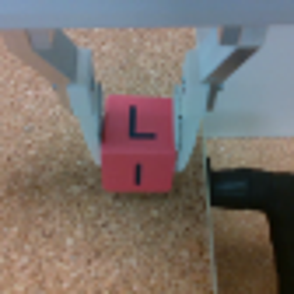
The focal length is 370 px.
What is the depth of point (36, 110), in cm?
25.1
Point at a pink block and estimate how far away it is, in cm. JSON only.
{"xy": [138, 152], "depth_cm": 17.5}
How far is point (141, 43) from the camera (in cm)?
28.5
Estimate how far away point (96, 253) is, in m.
0.186
